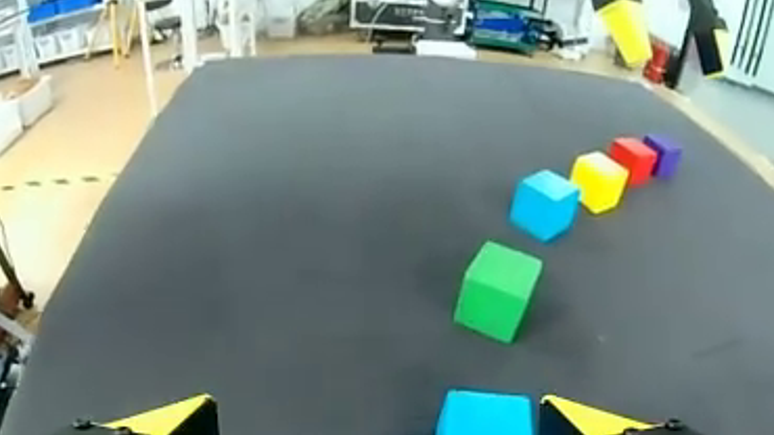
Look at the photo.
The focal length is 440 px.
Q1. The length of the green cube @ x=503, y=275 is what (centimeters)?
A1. around 4.1 cm

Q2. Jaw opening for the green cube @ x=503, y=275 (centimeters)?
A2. around 2.9 cm

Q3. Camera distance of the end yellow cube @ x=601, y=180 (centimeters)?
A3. around 28.2 cm

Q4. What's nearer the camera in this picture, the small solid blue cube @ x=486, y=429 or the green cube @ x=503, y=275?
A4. the small solid blue cube

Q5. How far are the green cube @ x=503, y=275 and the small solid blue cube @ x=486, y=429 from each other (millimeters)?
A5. around 78 mm

